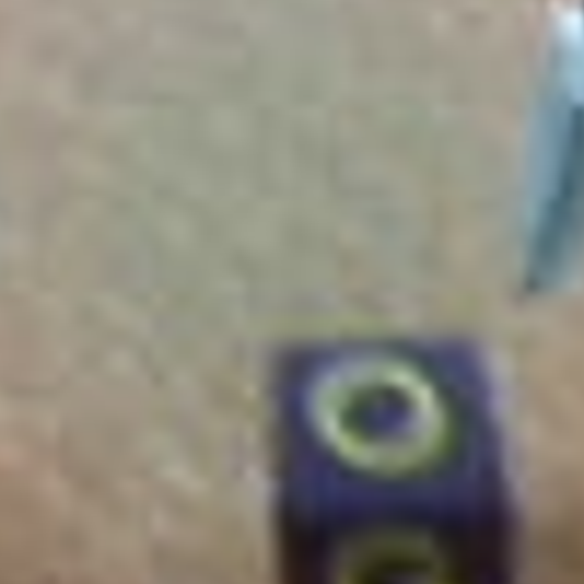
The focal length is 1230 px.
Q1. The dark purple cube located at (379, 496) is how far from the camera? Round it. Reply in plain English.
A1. Looks like 18cm.

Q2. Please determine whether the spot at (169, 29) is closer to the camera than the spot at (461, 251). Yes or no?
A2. No.

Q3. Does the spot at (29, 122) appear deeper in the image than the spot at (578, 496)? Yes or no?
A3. Yes.

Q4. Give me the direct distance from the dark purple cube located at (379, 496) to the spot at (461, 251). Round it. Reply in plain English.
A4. About 11cm.

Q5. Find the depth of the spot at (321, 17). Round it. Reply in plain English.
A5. Close to 37cm.

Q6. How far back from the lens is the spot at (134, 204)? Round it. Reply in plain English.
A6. That's 30cm.

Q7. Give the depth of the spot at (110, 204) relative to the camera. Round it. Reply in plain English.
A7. That's 30cm.

